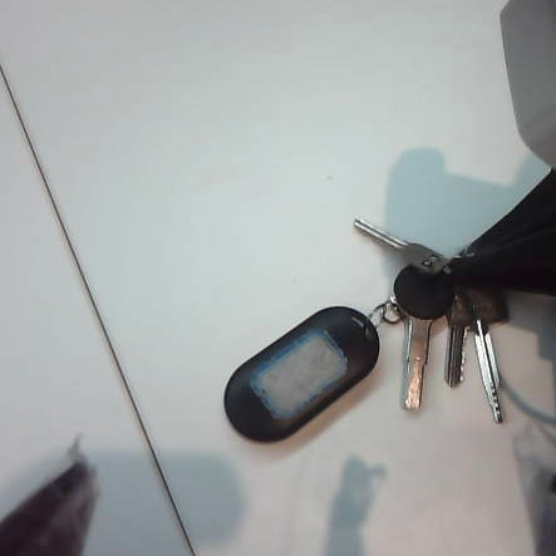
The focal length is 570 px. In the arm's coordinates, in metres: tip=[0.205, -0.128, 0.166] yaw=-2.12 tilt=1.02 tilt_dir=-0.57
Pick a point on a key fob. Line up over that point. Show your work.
Key fob: at (285, 385)
Going straight down, the gripper lands at: (316, 536)
Offset right in the image ≈ -0.015 m
Offset up in the image ≈ 0.052 m
Image right, in the arm's axes = (cos(yaw), sin(yaw)) = (cos(-2.12), sin(-2.12)) = (-0.522, -0.853)
Image up, in the arm's axes = (-sin(yaw), cos(yaw)) = (0.853, -0.522)
Move = offset right × image right + offset up × image up = -0.015 × (-0.522, -0.853) + 0.052 × (0.853, -0.522) = (0.052, -0.014) m
New position = tip + move = (0.205, -0.128) + (0.052, -0.014) = (0.257, -0.142) m
Length of the move = √(0.052² + (-0.014)²) = 0.054 m
Lined up before the move (within 0.02 m)? 0.054 ≥ 0.02, so no
